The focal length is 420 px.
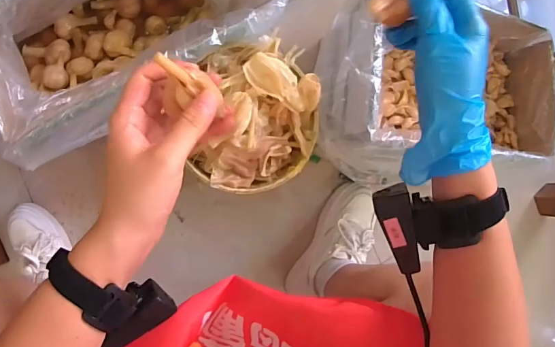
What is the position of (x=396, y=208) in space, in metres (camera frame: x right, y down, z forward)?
(0.091, 0.029, 0.312)

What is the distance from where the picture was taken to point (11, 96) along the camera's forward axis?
1.582ft

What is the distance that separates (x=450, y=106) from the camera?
260mm

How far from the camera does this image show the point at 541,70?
0.645 meters

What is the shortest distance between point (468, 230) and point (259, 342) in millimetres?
330

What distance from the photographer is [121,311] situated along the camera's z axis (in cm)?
27.4

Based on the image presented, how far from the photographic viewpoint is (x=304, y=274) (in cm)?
76.5

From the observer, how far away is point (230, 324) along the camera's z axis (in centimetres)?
53.7

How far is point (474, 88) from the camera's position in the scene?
0.264 metres

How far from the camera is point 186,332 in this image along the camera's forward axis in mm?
483

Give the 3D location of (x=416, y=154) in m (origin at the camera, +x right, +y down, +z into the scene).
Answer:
(0.097, -0.011, 0.281)

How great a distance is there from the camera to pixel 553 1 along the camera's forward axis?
0.880 metres

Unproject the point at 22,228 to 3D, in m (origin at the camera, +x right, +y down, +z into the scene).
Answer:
(-0.459, 0.121, 0.661)
